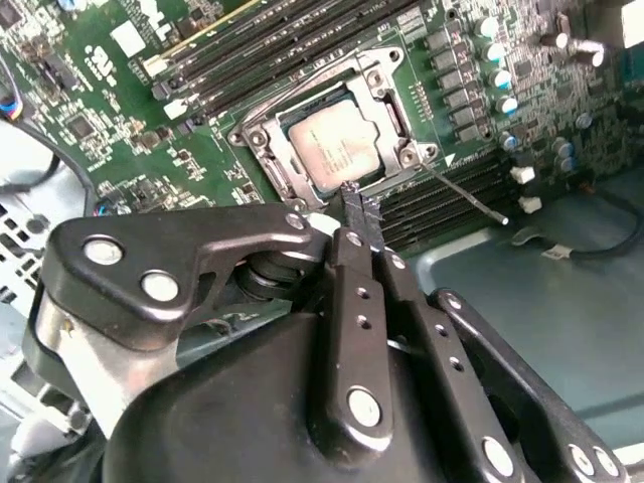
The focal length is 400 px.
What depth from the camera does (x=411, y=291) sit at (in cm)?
11.0

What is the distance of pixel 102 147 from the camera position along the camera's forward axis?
0.226 m

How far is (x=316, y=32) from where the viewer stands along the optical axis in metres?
0.193

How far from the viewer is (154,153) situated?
0.228 metres

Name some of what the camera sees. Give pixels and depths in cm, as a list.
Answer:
- thin socket lever (465, 194): 23.5 cm
- dark metal-framed socket (264, 162): 22.5 cm
- cpu (337, 147): 21.7 cm

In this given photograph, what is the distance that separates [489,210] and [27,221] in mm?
288

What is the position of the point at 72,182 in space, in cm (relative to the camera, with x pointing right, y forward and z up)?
(-15.4, 24.6, 3.5)

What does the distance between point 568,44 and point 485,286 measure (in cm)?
13.0

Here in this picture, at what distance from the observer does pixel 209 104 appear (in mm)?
209

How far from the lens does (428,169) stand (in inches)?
9.02

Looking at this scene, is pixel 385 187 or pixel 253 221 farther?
pixel 385 187

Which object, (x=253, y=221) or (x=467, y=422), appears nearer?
(x=467, y=422)

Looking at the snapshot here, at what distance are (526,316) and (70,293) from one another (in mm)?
192

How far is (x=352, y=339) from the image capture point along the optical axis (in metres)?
0.075

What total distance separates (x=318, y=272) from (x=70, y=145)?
19.2 centimetres

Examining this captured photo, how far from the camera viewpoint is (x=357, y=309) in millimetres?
85

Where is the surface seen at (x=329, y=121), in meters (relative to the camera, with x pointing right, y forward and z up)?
(0.005, 0.210, 0.062)

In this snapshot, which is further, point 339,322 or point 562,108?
point 562,108
